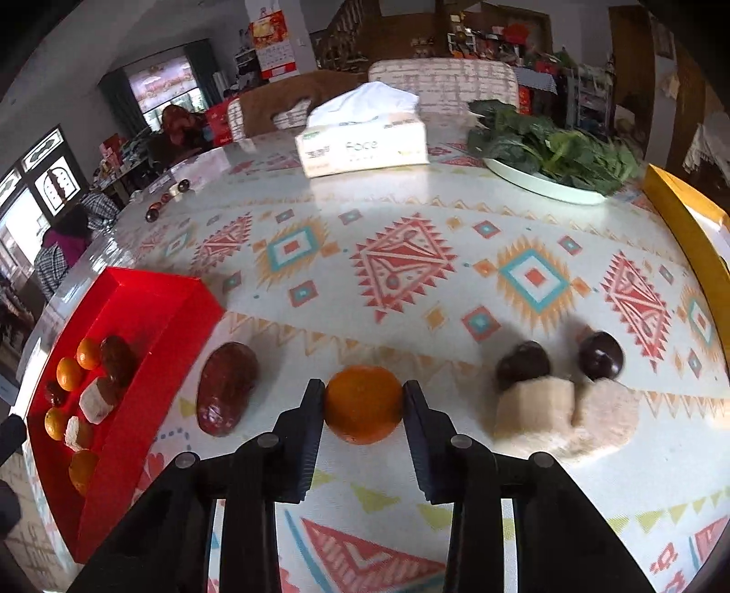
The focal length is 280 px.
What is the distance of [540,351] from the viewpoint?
0.105 metres

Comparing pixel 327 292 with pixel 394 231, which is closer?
pixel 327 292

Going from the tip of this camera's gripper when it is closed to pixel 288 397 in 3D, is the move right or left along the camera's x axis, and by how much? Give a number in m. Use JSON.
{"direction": "left", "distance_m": 0.039}

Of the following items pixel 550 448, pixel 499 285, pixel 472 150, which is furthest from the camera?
pixel 472 150

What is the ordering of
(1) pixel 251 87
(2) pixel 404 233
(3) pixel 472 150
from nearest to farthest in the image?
(2) pixel 404 233 < (3) pixel 472 150 < (1) pixel 251 87

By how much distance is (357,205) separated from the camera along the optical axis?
240 mm

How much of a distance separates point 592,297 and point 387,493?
0.170m

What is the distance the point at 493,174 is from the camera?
0.245 metres

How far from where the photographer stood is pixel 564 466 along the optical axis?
89mm

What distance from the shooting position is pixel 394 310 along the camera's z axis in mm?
162

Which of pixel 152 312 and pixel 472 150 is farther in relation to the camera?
pixel 472 150

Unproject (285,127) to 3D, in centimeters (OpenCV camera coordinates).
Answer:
(-23.6, -59.0, 71.2)

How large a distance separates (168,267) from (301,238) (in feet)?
0.550

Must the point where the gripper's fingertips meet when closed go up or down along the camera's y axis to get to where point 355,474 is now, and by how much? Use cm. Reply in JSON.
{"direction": "down", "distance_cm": 3.5}

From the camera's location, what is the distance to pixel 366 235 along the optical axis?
0.690 ft

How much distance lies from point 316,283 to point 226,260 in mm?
105

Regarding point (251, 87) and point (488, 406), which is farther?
point (251, 87)

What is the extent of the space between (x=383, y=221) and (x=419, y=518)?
204 millimetres

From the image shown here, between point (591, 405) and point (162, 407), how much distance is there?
229 millimetres

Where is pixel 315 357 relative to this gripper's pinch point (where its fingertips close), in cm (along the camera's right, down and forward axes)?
(-2.6, -1.3, 2.4)

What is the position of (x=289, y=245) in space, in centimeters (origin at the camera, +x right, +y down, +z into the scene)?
(-5.9, -5.8, 22.2)

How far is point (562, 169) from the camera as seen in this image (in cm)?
18.2

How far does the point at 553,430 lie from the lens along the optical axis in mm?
77

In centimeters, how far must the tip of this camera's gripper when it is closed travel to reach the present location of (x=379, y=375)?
2.2

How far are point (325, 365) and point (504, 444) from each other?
9.8 cm

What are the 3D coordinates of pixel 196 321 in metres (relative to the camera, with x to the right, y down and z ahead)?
(-0.109, 0.004, 0.164)

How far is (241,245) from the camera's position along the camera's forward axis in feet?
0.788
